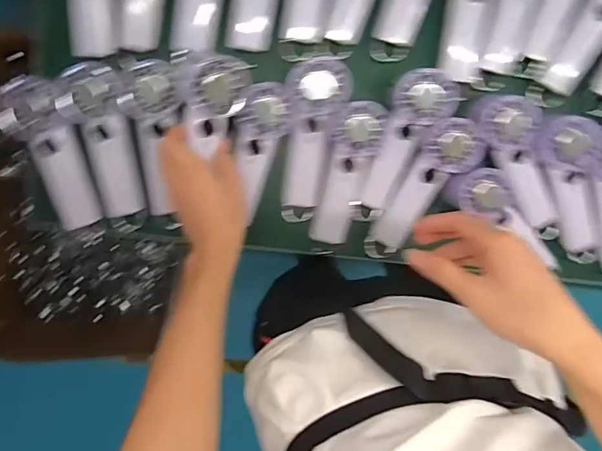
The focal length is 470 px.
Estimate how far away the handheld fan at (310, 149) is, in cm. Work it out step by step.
Edges: (315, 57), (308, 219)
Physical size ≈ 19.2 cm
Apparent size = √((315 − 308)² + (219 − 57)²) = 162 px
Depth = focal length × physical size ÷ apparent size = 470 × 19.2 ÷ 162 = 55.7 cm
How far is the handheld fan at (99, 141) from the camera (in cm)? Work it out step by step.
Edges: (82, 62), (115, 221)
Physical size ≈ 19.1 cm
Apparent size = √((115 − 82)² + (221 − 62)²) = 162 px
Depth = focal length × physical size ÷ apparent size = 470 × 19.1 ÷ 162 = 55.4 cm
